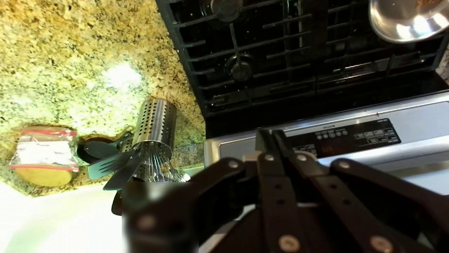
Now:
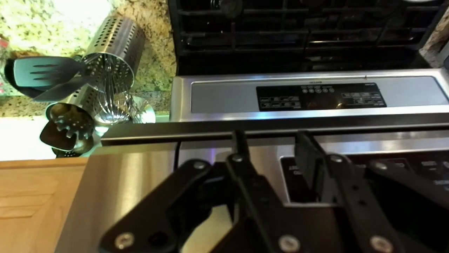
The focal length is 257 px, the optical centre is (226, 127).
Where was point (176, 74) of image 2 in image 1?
[206, 132]
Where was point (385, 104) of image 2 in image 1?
[399, 140]
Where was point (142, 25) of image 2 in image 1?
[172, 101]
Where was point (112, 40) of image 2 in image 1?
[151, 126]
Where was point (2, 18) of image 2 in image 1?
[70, 117]
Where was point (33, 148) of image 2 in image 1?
[106, 210]
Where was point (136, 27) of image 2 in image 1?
[168, 104]
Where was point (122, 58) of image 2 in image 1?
[160, 140]
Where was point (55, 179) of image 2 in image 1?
out of view
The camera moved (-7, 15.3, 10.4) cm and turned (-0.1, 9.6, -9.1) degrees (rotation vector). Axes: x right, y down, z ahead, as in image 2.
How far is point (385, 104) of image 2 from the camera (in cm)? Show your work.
Same point in image 1: (399, 140)
Lens distortion: small
Without the rotation = (399, 140) rotated by (0.1, -9.6, 9.1) degrees = (339, 160)
Disparity in y = 160 - 104 = 56 px
Pixels from centre = 160 - 127 = 33 px
Depth = (focal length · move down - pixels from centre · move ahead) / disparity = (257 · 15.3 - 33 · 10.4) / 56 = (3932.1 - 343.2) / 56 = 3588.9 / 56 = 64.1 cm
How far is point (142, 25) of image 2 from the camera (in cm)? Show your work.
Same point in image 1: (172, 101)
Lens distortion: small
Without the rotation = (172, 101) rotated by (0.1, -9.6, 9.1) degrees = (130, 87)
Disparity in y = 87 - 25 = 62 px
Pixels from centre = 87 - 127 = -40 px
Depth = (focal length · move down - pixels from centre · move ahead) / disparity = (257 · 15.3 - (-40) · 10.4) / 62 = (3932.1 - (-416)) / 62 = 4348.1 / 62 = 70.1 cm
